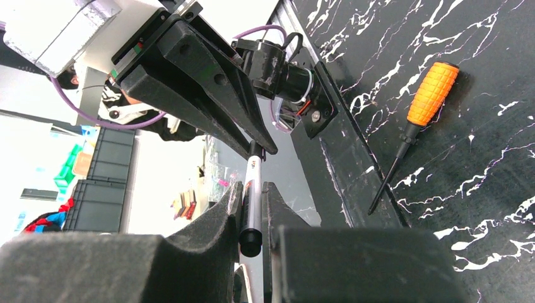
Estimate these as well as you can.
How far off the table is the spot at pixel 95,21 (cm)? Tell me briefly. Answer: It's 30 centimetres up.
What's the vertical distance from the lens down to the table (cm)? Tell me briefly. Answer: It's 28 centimetres up.
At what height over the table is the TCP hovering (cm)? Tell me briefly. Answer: I'd estimate 21 centimetres.
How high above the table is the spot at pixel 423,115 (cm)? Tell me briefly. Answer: It's 2 centimetres up.
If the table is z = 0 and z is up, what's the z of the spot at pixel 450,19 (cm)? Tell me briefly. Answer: Its height is 0 centimetres.
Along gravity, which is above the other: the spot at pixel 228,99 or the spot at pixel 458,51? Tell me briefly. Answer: It's the spot at pixel 228,99.
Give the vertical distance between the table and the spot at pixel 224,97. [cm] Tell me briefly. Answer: Its height is 22 centimetres.
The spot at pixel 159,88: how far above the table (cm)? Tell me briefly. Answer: Its height is 26 centimetres.
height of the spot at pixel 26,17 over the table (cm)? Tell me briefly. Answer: Its height is 32 centimetres.
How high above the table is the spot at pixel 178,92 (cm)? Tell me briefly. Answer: It's 25 centimetres up.
